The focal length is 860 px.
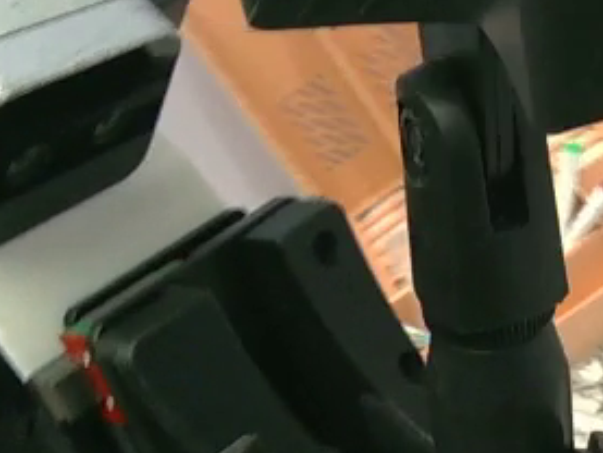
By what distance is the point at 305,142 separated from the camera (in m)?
0.79

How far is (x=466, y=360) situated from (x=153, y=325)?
0.190 feet

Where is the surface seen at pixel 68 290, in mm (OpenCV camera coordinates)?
(-43, 13, 170)

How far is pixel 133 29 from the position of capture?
0.15m

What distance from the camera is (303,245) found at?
7.05 inches

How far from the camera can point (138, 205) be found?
18.2 cm

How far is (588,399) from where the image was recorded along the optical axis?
0.54 meters

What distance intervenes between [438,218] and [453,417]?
3.5 centimetres

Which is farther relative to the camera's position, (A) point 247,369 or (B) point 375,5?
(A) point 247,369

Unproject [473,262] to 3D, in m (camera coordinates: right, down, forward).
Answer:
(0.025, 0.005, 0.125)

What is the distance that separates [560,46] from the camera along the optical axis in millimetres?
97

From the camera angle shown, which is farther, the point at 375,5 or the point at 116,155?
the point at 116,155

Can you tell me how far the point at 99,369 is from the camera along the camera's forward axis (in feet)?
0.52

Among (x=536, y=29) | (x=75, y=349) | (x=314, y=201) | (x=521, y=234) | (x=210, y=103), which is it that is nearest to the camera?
(x=536, y=29)

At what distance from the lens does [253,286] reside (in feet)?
0.59

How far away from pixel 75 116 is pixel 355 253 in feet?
0.21

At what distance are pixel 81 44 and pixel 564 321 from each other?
45.4 cm

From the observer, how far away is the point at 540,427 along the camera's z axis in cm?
13.5

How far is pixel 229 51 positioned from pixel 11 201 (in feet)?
1.95

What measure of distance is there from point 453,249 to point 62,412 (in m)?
0.08

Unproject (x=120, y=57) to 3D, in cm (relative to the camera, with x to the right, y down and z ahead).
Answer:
(-2.9, -2.7, 15.2)

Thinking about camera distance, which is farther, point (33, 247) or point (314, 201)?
point (314, 201)

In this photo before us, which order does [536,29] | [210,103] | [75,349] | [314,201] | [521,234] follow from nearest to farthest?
[536,29]
[521,234]
[75,349]
[314,201]
[210,103]
